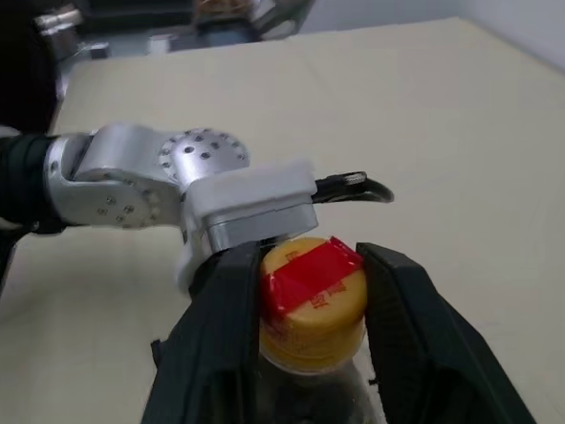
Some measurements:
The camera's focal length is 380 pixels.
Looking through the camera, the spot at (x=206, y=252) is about 6.3 inches away.
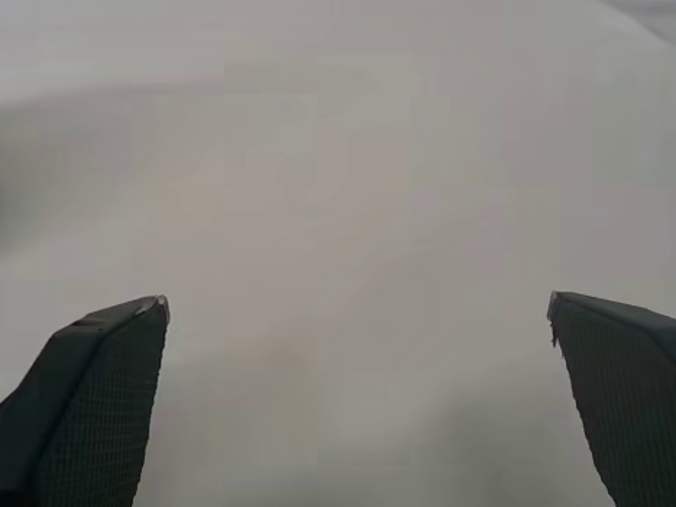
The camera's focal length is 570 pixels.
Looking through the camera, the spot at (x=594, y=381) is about 3.5 inches away.
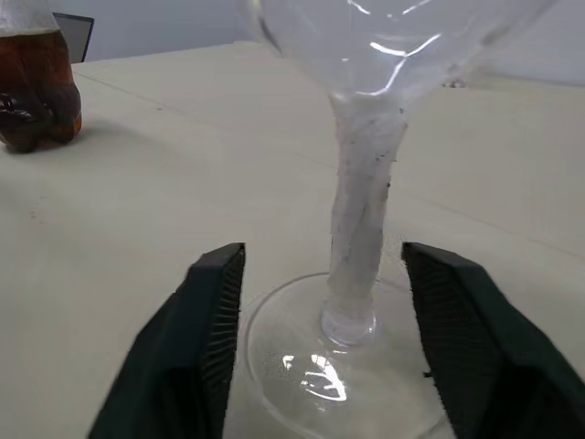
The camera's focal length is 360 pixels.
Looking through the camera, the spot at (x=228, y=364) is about 2.8 inches away.
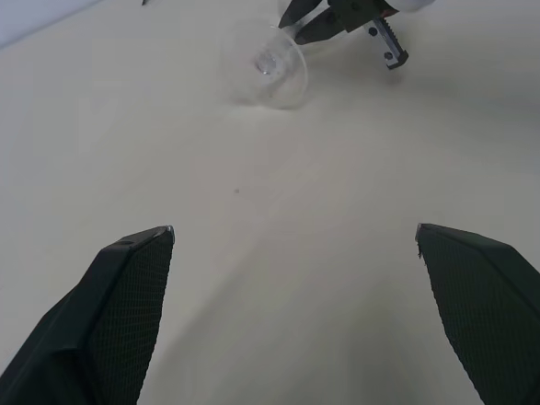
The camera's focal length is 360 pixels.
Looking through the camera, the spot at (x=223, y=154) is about 10.0 inches away.
